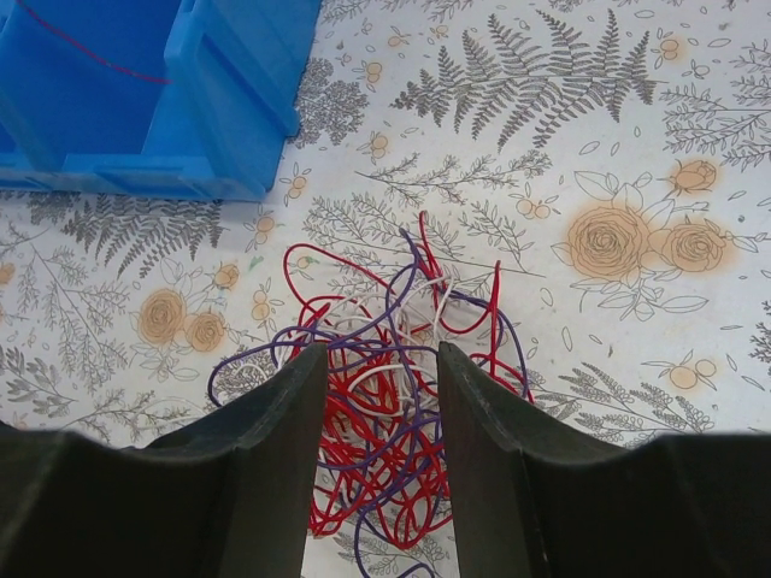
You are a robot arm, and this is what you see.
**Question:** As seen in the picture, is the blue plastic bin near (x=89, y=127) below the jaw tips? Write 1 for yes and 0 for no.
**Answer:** 0

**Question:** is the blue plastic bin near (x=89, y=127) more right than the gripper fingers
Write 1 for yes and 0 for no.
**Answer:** 0

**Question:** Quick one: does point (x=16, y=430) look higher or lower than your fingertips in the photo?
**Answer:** lower

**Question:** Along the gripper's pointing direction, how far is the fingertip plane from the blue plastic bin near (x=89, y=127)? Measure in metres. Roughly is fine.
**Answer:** 0.22 metres

